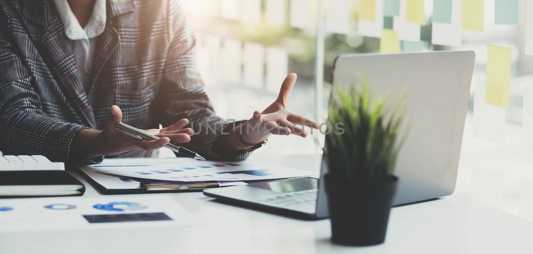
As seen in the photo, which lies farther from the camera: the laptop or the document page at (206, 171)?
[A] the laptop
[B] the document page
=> [B] the document page
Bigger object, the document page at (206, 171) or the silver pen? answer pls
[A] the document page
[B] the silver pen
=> [A] the document page
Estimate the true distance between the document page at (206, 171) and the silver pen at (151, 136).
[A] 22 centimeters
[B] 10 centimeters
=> [B] 10 centimeters
